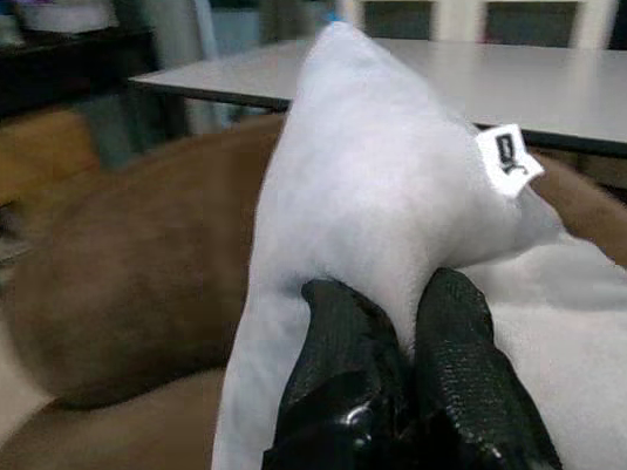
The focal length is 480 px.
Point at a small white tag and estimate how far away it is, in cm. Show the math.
Location: (510, 164)
Endpoints: (490, 129), (524, 187)
Size in the image = √((524 - 490)² + (187 - 129)²) = 67 px
True size ≈ 1.7 cm
Depth = focal length × true size / size in the image = 480 × 1.7 / 67 = 12.2 cm
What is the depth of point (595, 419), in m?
0.083
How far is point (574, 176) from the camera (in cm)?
50.9
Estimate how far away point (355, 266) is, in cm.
8.4
